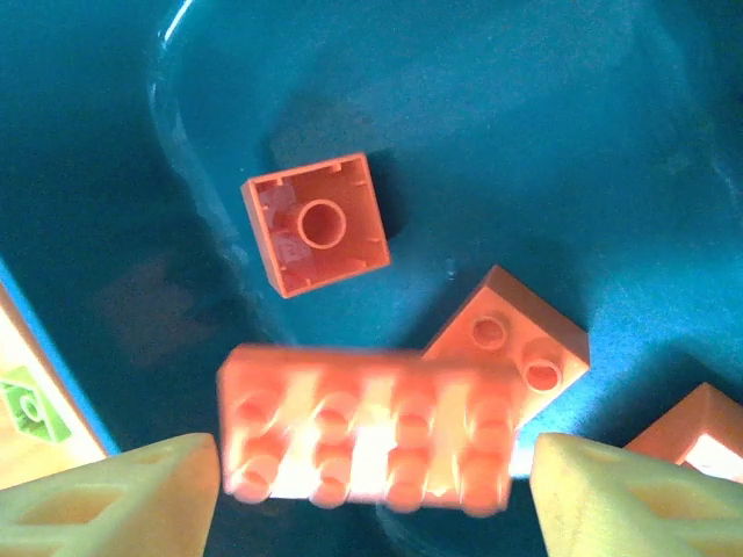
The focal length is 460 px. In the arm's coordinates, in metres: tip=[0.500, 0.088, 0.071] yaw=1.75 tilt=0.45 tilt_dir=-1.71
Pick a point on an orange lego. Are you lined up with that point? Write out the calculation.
Orange lego: at (316, 221)
Spot straight below the gripper: (394, 426)
Error right in the picture ~ -0.033 m
Error up in the picture ~ 0.040 m
Picture right, in the arm's axes = (cos(yaw), sin(yaw)) = (cos(1.75), sin(1.75)) = (-0.178, 0.984)
Picture up, in the arm's axes = (-sin(yaw), cos(yaw)) = (-0.984, -0.178)
Move = error right * picture right + error up * picture up = -0.033 * (-0.178, 0.984) + 0.040 * (-0.984, -0.178) = (-0.033, -0.040) m
Goal = tip + move = (0.500, 0.088) + (-0.033, -0.040) = (0.467, 0.048) m
Length of the move = sqrt((-0.033)**2 + (-0.040)**2) = 0.052 m
Lined up (within 0.02 m)? 0.052 >= 0.02, so no
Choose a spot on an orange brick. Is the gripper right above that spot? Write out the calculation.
Orange brick: at (504, 324)
Spot straight below the gripper: (394, 426)
Error right in the picture ~ 0.019 m
Error up in the picture ~ 0.018 m
Picture right, in the arm's axes = (cos(yaw), sin(yaw)) = (cos(1.75), sin(1.75)) = (-0.178, 0.984)
Picture up, in the arm's axes = (-sin(yaw), cos(yaw)) = (-0.984, -0.178)
Move = error right * picture right + error up * picture up = 0.019 * (-0.178, 0.984) + 0.018 * (-0.984, -0.178) = (-0.021, 0.015) m
Goal = tip + move = (0.500, 0.088) + (-0.021, 0.015) = (0.479, 0.103) m
Length of the move = sqrt((-0.021)**2 + 0.015**2) = 0.026 m
Lined up (within 0.02 m)? 0.026 >= 0.02, so no
